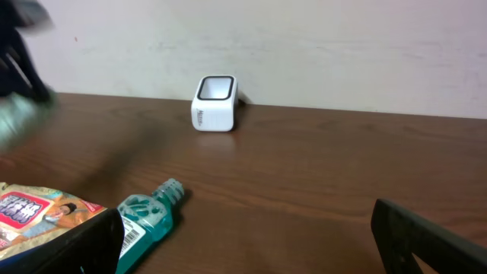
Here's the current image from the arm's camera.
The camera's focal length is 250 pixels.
Does moving the blue mouthwash bottle at 144,210 to the image centre require decreasing its x-coordinate? Format: JSON Answer: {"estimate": "no"}
If a hand at the photo's centre reaches for the blue mouthwash bottle at 144,210, does it go right or left? Format: JSON Answer: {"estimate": "left"}
